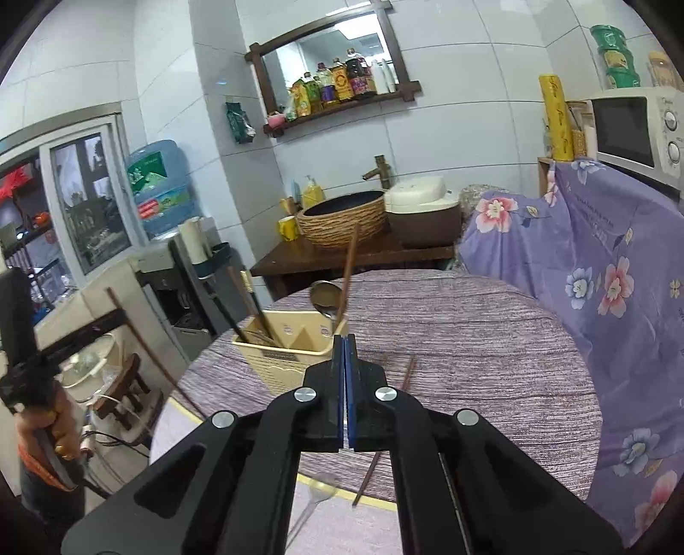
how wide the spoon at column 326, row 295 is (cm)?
About 3.7 cm.

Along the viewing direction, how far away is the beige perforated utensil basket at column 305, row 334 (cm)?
About 34.5 cm.

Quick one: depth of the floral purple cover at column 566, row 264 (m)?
About 0.627 m.

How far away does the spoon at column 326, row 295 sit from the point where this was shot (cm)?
About 29.2 cm.

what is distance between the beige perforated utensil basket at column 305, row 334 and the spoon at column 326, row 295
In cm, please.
About 8.4 cm.

